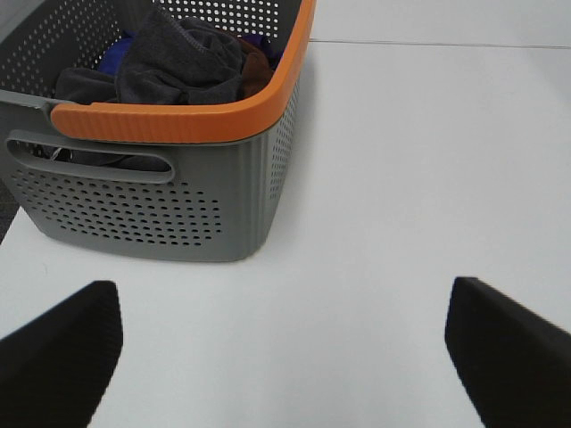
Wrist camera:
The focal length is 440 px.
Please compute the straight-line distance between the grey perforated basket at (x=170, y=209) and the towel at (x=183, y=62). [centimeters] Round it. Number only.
17
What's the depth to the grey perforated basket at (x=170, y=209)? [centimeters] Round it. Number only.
35
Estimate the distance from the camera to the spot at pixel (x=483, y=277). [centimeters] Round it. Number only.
42
